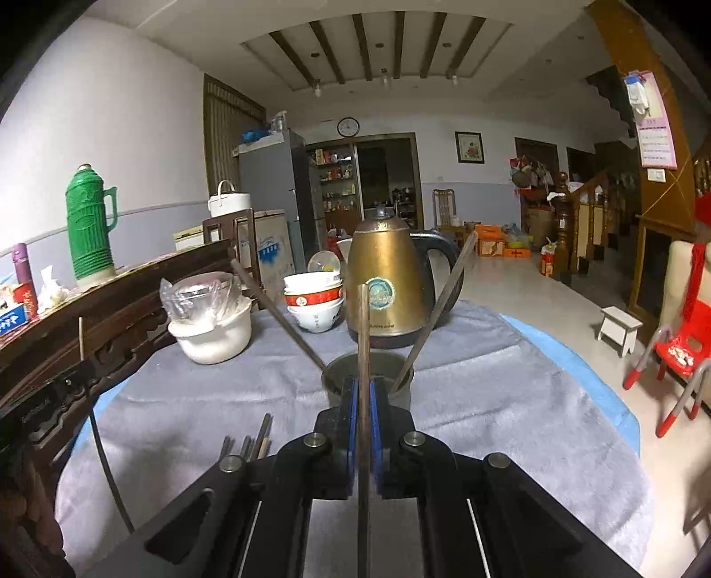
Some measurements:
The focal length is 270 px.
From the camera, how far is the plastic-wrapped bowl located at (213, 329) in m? 0.42
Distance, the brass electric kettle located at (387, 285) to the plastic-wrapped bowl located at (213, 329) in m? 0.30
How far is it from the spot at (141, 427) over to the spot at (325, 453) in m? 0.41
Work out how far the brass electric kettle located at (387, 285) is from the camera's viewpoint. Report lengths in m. 0.43
